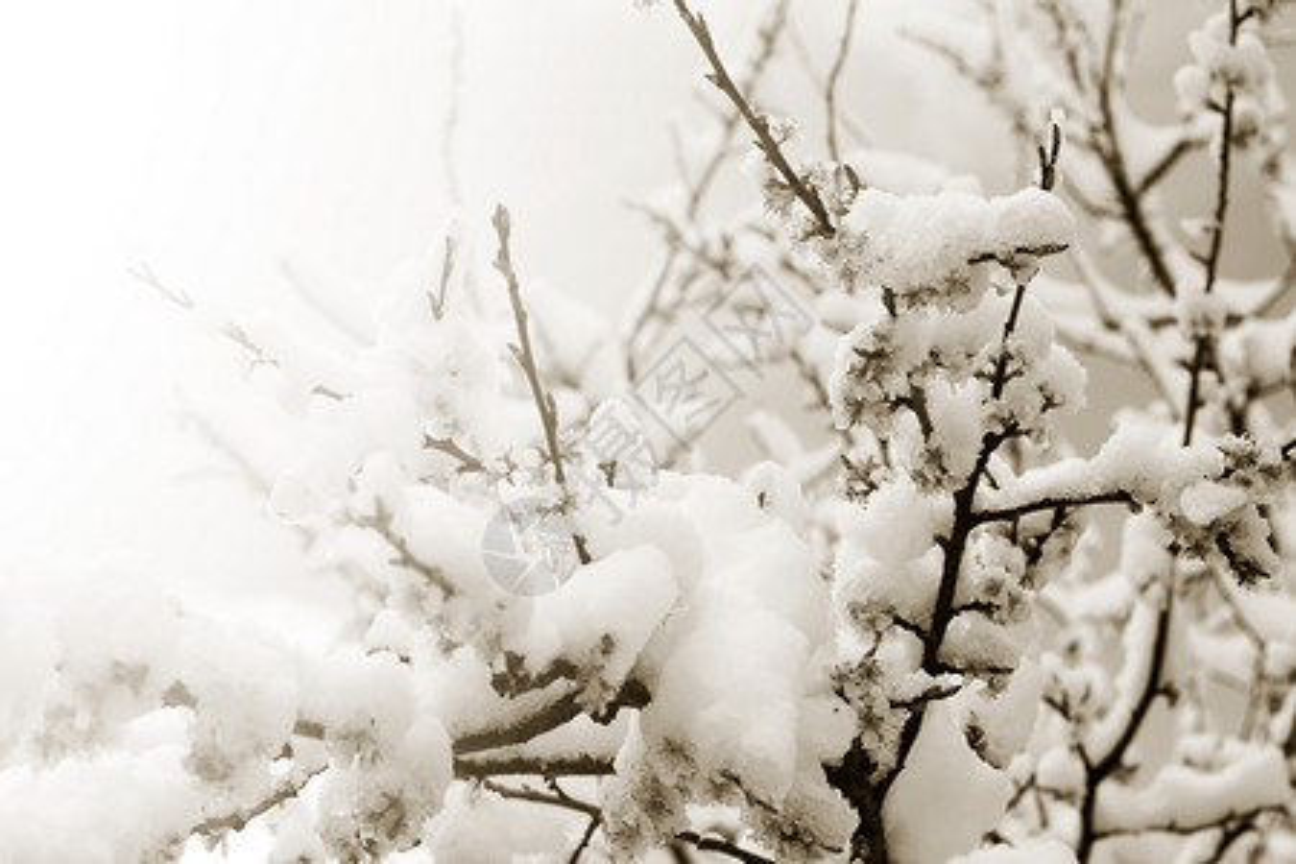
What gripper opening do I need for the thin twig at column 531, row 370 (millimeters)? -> Roughly 7 millimeters
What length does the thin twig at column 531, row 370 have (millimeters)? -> Roughly 180 millimeters
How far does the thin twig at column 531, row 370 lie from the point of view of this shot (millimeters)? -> Roughly 850 millimeters
